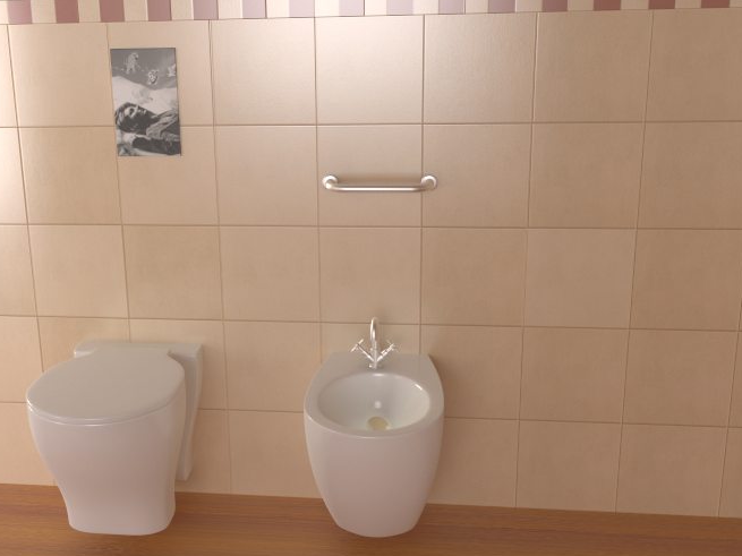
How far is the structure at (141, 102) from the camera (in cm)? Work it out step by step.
Edges: (142, 48), (148, 155)
True size ≈ 27.7 cm
Size in pixels = √((148 − 142)² + (155 − 48)²) = 107 px
Focal length ≈ 1000 px
Depth = focal length × true size / size in pixels = 1000 × 27.7 / 107 = 258.9 cm
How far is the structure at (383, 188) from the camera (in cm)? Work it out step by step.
Edges: (321, 183), (437, 183)
True size ≈ 29.1 cm
Size in pixels = 437 − 321 = 116 px
Depth = focal length × true size / size in pixels = 1000 × 29.1 / 116 = 250.9 cm
